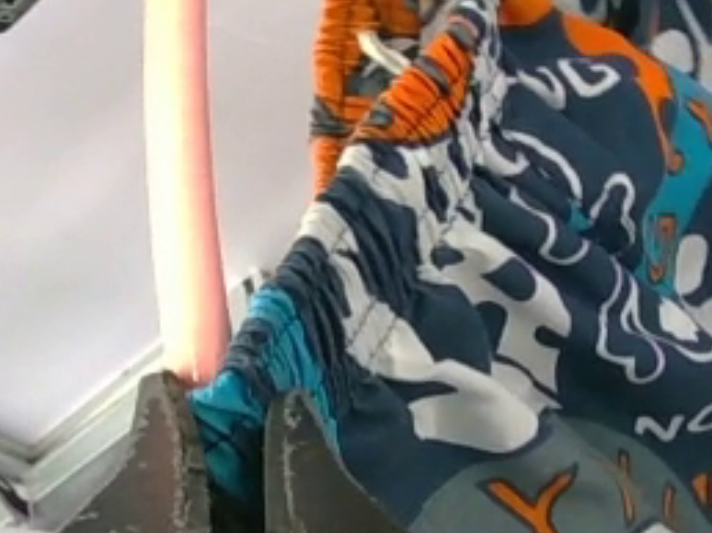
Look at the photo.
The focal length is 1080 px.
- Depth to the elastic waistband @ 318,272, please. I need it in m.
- 0.151 m
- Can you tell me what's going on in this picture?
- A gripper with dark, scuffed jaws is at the gathered elastic edge of a colourful patterned garment, with a glowing pinkish bar and a pale surface to the left.
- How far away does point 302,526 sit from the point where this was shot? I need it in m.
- 0.091 m
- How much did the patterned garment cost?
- I can't tell its price from the photo.
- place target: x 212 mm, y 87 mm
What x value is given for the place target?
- 212 mm
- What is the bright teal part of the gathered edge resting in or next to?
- It sits between the two dark, worn gripper jaws at the bottom of the photo.
